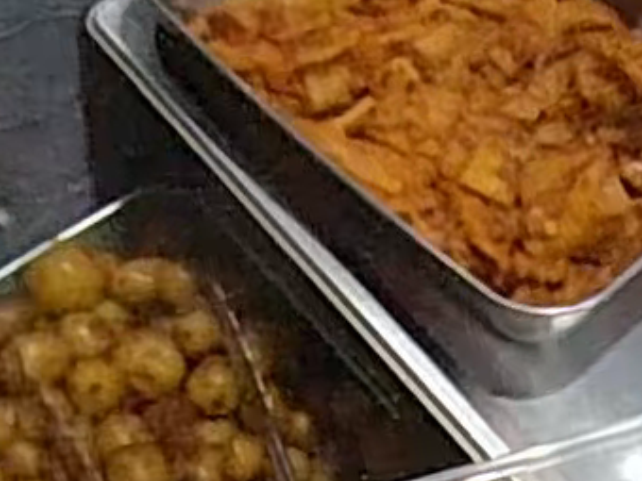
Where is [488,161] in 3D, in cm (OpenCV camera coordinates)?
(5.9, -2.8, 44.9)

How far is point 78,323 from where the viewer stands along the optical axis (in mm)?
550

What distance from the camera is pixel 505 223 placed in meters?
0.438

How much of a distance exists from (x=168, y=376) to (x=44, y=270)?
6.7 cm

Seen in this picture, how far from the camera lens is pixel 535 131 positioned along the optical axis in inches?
18.33

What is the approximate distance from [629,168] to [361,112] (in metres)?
0.098

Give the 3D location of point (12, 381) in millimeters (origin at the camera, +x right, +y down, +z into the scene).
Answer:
(-119, 55, 528)

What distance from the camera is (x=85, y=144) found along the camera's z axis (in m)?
0.572

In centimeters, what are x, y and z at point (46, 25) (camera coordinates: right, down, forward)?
(-10.5, -8.4, 51.5)

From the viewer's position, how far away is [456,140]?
45.3cm

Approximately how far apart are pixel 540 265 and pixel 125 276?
202mm

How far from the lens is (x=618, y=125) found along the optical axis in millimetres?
450

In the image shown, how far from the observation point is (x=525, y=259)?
43.3 cm

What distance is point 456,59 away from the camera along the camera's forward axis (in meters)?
0.475

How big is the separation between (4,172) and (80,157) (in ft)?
0.116

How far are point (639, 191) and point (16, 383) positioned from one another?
25.5 centimetres

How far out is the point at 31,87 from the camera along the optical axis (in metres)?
0.531
